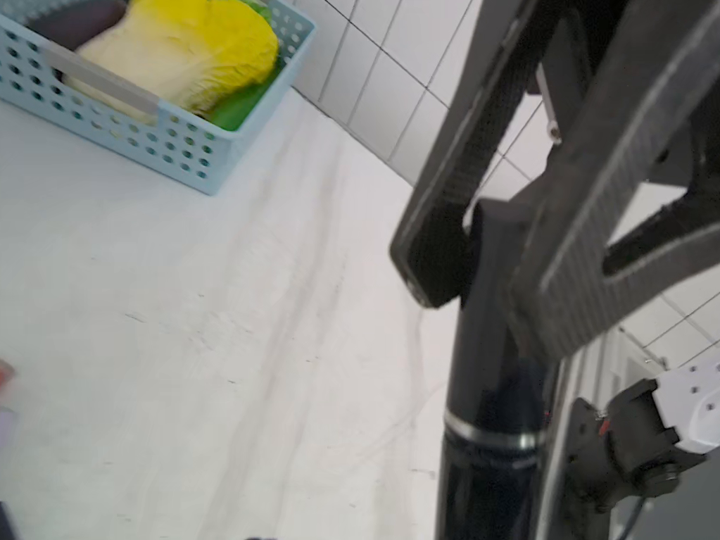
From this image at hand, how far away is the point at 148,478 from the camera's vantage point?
0.352 meters

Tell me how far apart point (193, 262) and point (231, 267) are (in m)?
0.030

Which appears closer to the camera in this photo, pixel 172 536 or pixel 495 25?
pixel 495 25

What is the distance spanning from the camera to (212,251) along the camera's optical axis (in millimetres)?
479

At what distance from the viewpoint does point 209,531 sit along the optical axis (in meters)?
0.344

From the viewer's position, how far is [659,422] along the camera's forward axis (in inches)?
14.52

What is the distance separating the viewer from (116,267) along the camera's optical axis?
17.13 inches

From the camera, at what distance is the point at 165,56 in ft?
1.656

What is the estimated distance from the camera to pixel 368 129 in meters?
0.745

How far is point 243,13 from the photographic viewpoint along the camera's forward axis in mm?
546

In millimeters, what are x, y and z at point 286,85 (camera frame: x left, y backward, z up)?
(76, -594, 200)

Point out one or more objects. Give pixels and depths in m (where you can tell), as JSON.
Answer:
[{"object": "light blue perforated basket", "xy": [25, 65], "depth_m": 0.463}, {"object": "silver ring", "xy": [493, 436]}, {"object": "yellow toy cabbage", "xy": [200, 36], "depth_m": 0.524}]

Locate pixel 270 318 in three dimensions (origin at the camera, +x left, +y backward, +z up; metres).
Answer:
(0.073, -0.460, -0.042)

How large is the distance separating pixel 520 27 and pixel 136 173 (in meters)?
0.470

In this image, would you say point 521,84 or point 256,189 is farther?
point 256,189

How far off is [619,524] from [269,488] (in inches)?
14.51

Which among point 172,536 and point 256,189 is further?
point 256,189

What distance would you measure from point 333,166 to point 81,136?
0.814ft
